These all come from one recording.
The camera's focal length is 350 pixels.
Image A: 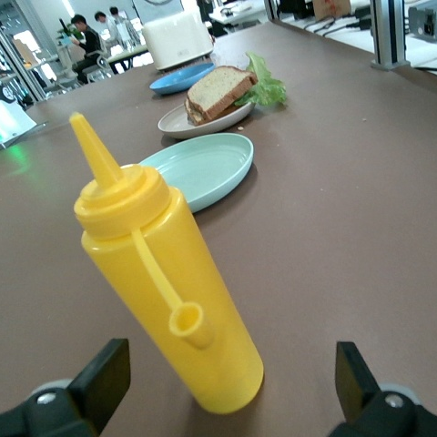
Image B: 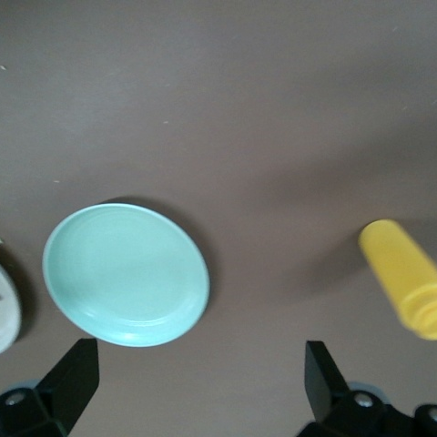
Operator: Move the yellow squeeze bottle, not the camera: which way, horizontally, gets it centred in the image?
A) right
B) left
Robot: B)
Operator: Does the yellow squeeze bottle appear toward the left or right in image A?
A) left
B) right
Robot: A)
